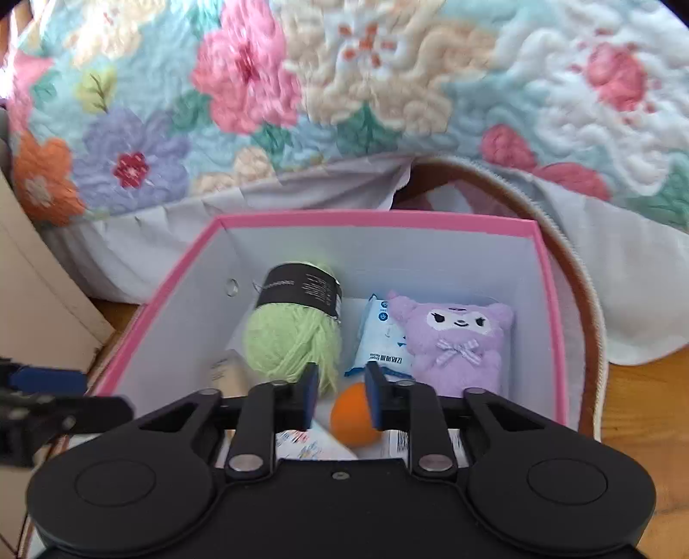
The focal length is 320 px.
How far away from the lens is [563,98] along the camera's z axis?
12.5 cm

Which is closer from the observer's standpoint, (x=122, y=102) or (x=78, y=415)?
(x=78, y=415)

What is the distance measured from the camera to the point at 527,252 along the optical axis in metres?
0.205

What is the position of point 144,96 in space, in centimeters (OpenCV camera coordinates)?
(-21.0, -21.6, 24.4)

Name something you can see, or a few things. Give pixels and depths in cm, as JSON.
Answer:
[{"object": "orange teardrop sponge", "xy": [353, 419], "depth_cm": 21.5}, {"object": "pink-rimmed cardboard box", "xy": [379, 220], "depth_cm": 23.8}]

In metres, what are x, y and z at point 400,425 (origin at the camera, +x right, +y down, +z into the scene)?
(0.018, 0.039, 0.092)

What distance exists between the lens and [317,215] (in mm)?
252

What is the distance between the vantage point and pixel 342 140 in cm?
25.1

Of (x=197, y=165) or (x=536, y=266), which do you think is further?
(x=197, y=165)

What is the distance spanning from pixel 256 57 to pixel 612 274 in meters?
0.339

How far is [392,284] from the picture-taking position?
0.934ft

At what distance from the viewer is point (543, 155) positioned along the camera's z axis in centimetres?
16.7

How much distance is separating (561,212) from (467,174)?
84 millimetres

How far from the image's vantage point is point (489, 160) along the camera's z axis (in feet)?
0.672

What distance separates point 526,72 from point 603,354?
0.220 m

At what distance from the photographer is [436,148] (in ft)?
0.743

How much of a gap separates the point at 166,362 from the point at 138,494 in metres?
0.225

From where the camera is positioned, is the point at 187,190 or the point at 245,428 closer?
the point at 245,428
